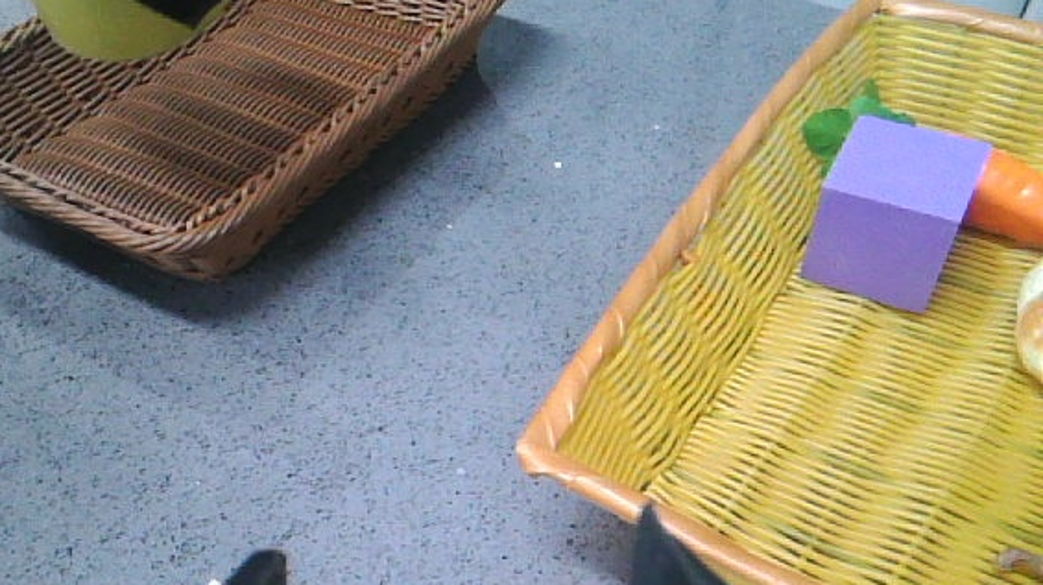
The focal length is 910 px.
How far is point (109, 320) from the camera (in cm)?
48.0
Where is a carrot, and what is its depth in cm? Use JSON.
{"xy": [1016, 189], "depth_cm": 44.4}
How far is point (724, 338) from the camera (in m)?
0.416
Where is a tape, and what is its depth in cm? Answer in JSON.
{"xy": [104, 2], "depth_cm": 42.9}
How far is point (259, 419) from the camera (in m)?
0.428
